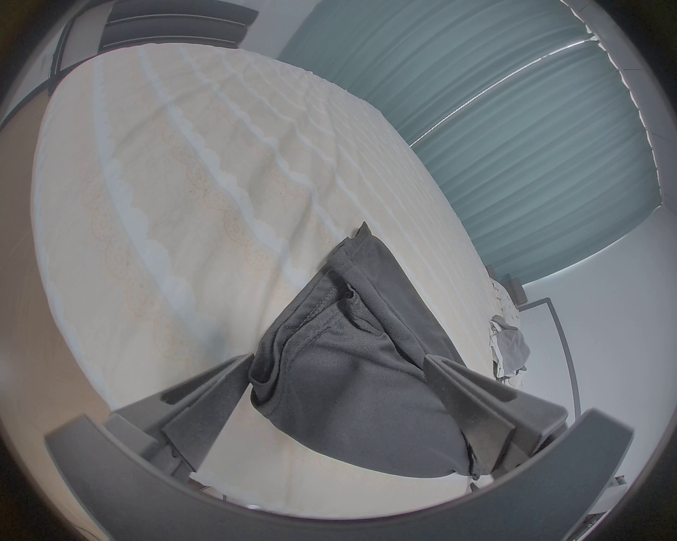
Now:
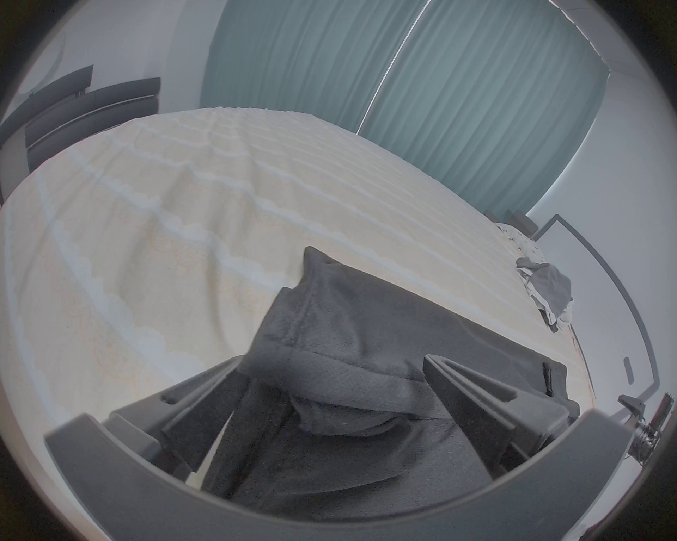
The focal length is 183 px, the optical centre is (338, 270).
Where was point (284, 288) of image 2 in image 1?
[347, 237]
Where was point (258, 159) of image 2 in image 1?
[338, 142]
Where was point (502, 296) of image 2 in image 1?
[466, 327]
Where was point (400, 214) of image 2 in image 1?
[418, 231]
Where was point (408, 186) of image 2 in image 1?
[433, 213]
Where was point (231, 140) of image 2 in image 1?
[320, 114]
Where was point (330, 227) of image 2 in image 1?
[373, 217]
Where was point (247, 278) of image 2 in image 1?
[324, 222]
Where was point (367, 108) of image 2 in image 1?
[430, 128]
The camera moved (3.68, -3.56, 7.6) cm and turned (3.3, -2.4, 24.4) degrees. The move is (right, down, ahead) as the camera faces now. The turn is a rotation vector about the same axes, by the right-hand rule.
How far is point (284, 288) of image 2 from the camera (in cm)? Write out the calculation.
Match in image 1: (347, 237)
Lens distortion: small
Corrected for the turn = (347, 237) rotated by (-3.3, 2.4, -24.4) degrees = (342, 245)
Disparity in x = 342 - 284 = 58 px
Pixels from centre = 342 - 338 = 4 px
Depth = (focal length × move right - pixels from centre × move ahead) / disparity = (183 × 3.68 - 4 × 7.6) / 58 = (673.44 - 30.4) / 58 = 643.04 / 58 = 11.1 cm
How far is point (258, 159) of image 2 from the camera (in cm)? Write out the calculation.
Match in image 1: (338, 142)
Lens distortion: too large to triangulate
Depth by eye ≈ 22.8 cm
